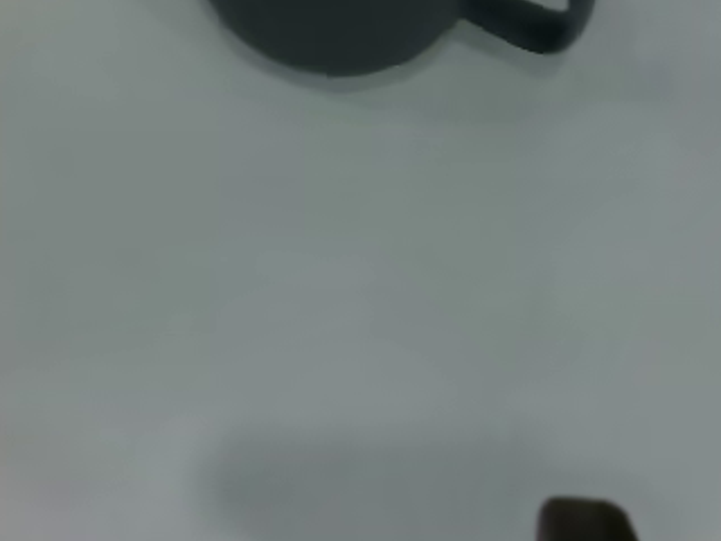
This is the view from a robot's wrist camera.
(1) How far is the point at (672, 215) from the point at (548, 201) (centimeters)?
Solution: 4.2 cm
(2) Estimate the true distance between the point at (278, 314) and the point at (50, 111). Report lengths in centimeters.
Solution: 9.5 cm
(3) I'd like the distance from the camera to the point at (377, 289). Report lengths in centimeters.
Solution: 43.1 cm
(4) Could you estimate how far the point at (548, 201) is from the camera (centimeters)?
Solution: 44.5 cm
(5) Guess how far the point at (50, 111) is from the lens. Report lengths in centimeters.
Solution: 42.6 cm
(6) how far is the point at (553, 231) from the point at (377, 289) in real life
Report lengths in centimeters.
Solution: 6.1 cm
